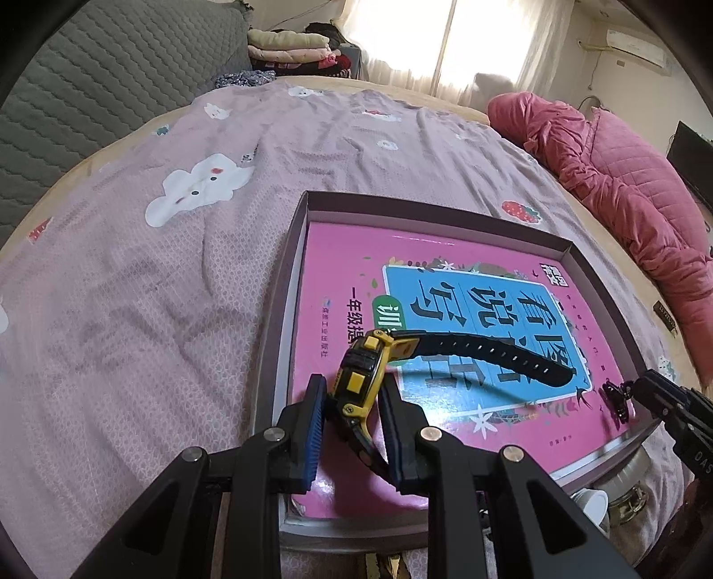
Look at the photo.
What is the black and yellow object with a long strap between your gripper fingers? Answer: A wristwatch
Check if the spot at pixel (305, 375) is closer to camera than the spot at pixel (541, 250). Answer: yes
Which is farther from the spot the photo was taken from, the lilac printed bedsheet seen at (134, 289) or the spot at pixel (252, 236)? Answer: spot at pixel (252, 236)
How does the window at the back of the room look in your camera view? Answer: The window is overexposed, with bright daylight glowing through the curtains.
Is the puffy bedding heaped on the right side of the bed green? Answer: No, the puffy bedding on the right side of the bed is pink.
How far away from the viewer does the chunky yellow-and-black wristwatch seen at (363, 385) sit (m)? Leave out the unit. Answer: 0.098
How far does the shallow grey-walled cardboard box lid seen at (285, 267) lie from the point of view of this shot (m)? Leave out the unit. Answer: 0.153
